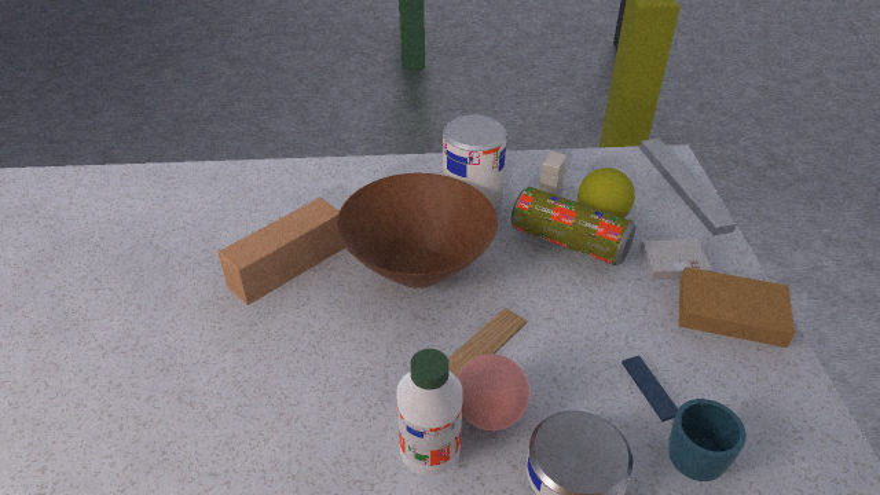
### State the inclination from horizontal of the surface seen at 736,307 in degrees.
0

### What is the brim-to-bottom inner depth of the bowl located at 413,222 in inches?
2.7

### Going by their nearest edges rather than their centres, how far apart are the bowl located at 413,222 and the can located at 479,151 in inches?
0.4

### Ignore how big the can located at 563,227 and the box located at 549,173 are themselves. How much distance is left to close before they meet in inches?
1.2

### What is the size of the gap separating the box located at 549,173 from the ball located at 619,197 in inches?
1.1

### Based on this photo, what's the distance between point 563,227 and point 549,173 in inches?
3.8

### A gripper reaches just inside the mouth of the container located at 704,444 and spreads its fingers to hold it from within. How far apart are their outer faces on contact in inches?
1.9

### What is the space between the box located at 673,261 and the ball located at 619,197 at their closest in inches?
1.5

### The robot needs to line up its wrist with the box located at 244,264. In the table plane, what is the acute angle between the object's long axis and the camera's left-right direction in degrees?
45

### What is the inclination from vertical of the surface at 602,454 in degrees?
90

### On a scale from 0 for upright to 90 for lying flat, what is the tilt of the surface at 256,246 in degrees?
90

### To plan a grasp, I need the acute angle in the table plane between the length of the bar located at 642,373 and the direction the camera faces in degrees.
20

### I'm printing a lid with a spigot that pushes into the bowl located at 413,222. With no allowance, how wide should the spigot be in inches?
6.6

